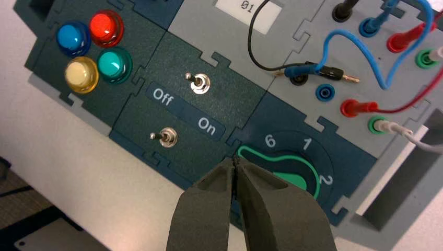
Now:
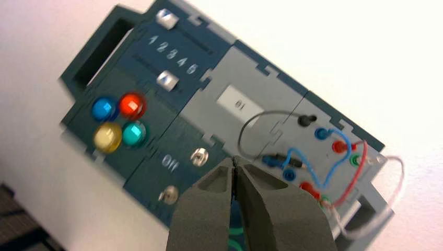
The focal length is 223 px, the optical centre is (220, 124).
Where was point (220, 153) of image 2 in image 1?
[227, 75]
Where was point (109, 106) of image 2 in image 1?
[78, 34]
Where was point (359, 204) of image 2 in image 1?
[427, 129]
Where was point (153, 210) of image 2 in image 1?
[150, 159]
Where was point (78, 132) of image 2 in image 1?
[47, 74]
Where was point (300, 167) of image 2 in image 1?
[339, 79]
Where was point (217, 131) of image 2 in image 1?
[219, 47]
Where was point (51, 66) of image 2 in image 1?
hidden
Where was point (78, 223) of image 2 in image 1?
[80, 191]
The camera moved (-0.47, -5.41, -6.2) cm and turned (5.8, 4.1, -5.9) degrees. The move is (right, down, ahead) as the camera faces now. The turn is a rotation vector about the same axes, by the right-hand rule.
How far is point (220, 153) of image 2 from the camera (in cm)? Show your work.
In image 1: (227, 75)
Lens distortion: small
Corrected for the turn = (227, 75) rotated by (-5.8, -4.1, 5.9) degrees = (215, 98)
Disparity in y = 98 − 153 = -55 px
Pixels from centre = 98 − 124 = -26 px
Depth = (focal length × move down − pixels from centre × move ahead) / disparity = (223 × (-5.41) − (-26) × (-6.2)) / (-55) = (-1206.43 − 161.2) / (-55) = -1367.63 / (-55) = 24.9 cm
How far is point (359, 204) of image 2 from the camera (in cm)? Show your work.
In image 1: (427, 129)
Lens distortion: small
Corrected for the turn = (427, 129) rotated by (-5.8, -4.1, 5.9) degrees = (399, 170)
Disparity in x = 399 − 359 = 40 px
Pixels from centre = 399 − 220 = 179 px
Depth = (focal length × move right − pixels from centre × move ahead) / disparity = (223 × (-0.47) − 179 × (-6.2)) / 40 = (-104.81 − (-1109.8)) / 40 = 1004.99 / 40 = 25.1 cm
